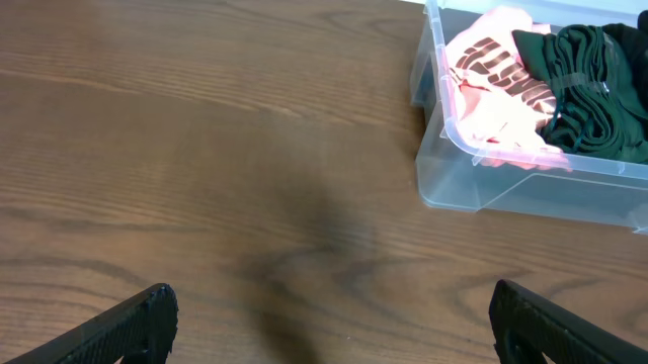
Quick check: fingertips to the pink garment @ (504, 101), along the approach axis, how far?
24.3 cm or so.
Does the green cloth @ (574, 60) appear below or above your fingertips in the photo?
In the photo, the green cloth @ (574, 60) is above the fingertips.
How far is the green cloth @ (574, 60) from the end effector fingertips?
Looks like 37.4 cm.
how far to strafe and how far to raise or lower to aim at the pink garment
Move 17.0 cm to the right and 0.4 cm up to align with the pink garment.
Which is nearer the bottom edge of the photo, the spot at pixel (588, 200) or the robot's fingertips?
The robot's fingertips are nearer the bottom of the photo than the spot at pixel (588, 200).
